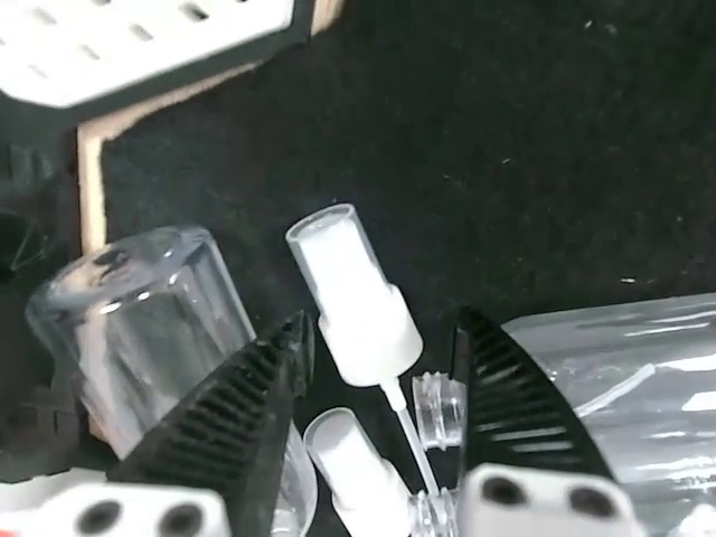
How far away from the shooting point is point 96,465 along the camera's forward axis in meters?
0.163

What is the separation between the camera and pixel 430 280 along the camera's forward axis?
0.445ft

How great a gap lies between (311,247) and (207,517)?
0.065 m

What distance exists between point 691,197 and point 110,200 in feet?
0.470

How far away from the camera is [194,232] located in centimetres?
12.7

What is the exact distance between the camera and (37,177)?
0.124 m

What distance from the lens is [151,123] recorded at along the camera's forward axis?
0.119 meters

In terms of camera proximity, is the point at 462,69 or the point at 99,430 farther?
the point at 99,430

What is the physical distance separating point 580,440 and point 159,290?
0.282 ft

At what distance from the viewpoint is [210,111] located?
4.65 inches

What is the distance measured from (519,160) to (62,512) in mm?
113

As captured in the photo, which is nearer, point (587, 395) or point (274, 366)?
point (274, 366)

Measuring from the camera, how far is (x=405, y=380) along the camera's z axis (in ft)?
0.493

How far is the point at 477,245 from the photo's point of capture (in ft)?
0.430

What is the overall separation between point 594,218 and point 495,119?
0.037 m

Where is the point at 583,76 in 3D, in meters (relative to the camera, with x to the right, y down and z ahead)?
(0.051, -0.041, 0.112)

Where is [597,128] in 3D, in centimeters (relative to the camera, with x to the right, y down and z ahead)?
(5.7, -3.1, 11.8)

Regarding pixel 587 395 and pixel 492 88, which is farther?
pixel 587 395

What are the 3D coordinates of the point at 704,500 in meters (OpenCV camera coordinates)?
(0.116, 0.079, 0.167)

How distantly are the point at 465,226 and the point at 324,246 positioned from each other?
0.036 metres

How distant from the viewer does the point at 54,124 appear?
4.68 inches
